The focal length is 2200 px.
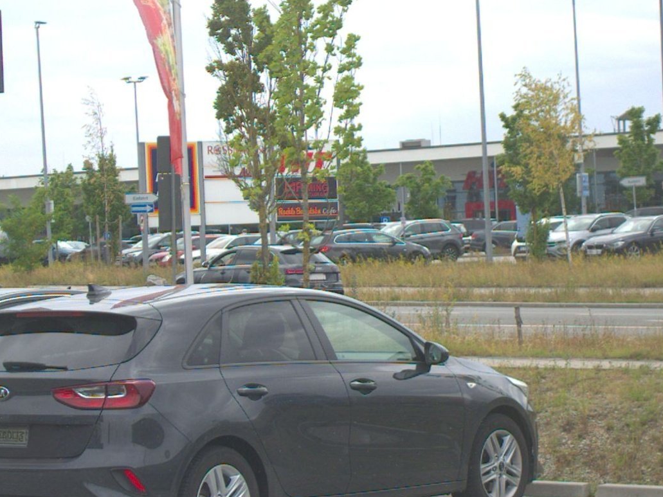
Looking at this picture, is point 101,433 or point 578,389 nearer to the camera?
point 101,433

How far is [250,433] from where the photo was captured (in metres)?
11.3

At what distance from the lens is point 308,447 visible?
11.7m

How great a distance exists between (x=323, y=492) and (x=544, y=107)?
4561 centimetres

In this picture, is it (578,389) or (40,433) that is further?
(578,389)

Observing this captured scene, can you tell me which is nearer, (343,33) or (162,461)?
(162,461)

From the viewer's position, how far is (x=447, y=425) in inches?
499

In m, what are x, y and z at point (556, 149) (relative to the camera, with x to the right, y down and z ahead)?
(5.71, -2.51, 56.43)

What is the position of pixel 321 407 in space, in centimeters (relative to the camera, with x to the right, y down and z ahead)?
(-5, 84, 1175)

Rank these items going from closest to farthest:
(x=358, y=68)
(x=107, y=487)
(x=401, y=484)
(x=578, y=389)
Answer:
(x=107, y=487) < (x=401, y=484) < (x=358, y=68) < (x=578, y=389)

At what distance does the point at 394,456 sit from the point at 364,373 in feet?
1.63

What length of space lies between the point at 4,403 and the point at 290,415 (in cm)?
152

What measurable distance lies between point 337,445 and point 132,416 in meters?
1.47

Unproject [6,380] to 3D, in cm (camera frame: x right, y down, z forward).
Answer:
(-168, 68, 1131)

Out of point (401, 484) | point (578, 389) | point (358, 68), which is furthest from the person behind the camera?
point (578, 389)

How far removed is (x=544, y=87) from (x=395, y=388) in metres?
44.5

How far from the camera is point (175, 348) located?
1119cm

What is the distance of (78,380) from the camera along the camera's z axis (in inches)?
435

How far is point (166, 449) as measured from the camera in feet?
35.8

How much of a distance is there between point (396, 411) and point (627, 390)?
11046mm

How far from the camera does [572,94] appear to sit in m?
56.7

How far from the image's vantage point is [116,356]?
11.1 metres

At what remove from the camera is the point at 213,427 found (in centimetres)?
1104
